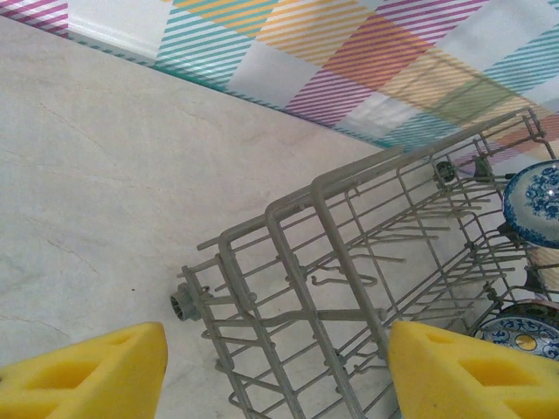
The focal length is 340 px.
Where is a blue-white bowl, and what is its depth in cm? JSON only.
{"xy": [530, 196], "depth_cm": 43.1}
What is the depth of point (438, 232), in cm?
50.6
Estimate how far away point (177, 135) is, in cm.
37.5
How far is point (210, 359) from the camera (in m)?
0.325
